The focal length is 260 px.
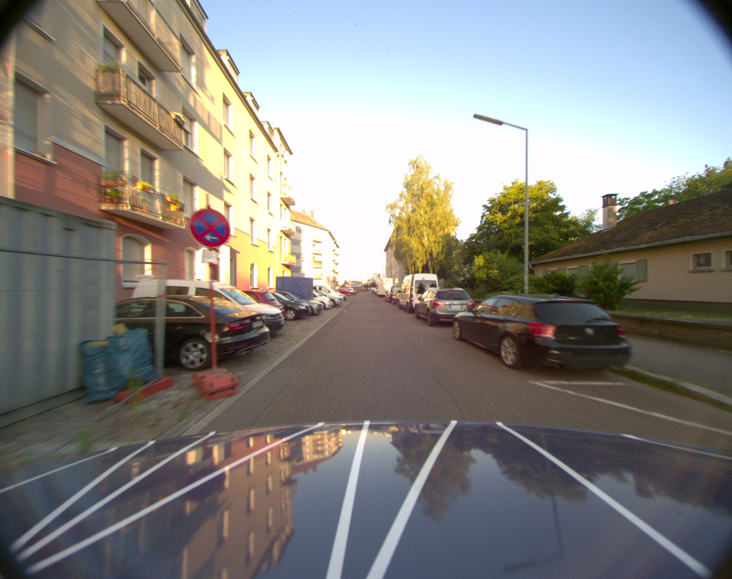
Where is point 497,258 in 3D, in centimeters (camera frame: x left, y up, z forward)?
(-1048, 270, 2073)

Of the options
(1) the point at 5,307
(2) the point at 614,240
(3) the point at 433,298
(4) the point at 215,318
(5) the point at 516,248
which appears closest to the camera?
(1) the point at 5,307

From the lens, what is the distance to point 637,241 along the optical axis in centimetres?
1422

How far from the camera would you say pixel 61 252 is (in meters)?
3.41

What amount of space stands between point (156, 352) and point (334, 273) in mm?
70781

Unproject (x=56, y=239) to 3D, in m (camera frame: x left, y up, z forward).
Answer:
(4.05, 0.69, 3.35)

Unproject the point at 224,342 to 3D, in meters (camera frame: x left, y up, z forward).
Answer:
(2.58, -0.90, 4.64)

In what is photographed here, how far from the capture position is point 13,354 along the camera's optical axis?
9.70 ft

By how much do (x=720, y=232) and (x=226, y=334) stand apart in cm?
1829

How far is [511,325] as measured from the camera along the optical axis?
16.3ft

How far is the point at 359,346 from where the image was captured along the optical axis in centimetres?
759

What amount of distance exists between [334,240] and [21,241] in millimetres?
74852

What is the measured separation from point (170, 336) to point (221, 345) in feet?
3.45

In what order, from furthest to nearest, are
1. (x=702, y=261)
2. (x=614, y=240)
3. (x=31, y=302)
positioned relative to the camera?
1. (x=614, y=240)
2. (x=702, y=261)
3. (x=31, y=302)

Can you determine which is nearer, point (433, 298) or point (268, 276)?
point (433, 298)

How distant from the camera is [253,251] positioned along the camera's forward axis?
66.9 feet

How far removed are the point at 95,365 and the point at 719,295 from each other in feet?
65.4

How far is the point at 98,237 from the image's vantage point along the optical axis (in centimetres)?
382

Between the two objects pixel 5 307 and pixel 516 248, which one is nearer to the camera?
pixel 5 307

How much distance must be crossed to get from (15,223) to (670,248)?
21150 millimetres

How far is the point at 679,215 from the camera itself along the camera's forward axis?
1422 cm

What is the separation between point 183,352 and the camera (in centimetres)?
470
